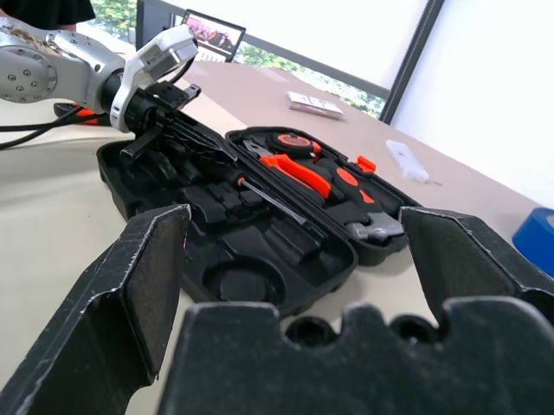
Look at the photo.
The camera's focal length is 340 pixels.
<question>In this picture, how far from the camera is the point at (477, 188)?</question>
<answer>62.3 cm</answer>
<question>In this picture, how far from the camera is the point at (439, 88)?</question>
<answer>82.8 cm</answer>
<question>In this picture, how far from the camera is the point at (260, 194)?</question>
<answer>33.0 cm</answer>
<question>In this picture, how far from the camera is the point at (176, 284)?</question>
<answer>8.7 cm</answer>
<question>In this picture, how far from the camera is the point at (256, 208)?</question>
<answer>32.5 cm</answer>
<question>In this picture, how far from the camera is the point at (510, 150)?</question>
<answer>73.4 cm</answer>
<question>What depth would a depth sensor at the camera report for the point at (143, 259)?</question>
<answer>6.5 cm</answer>
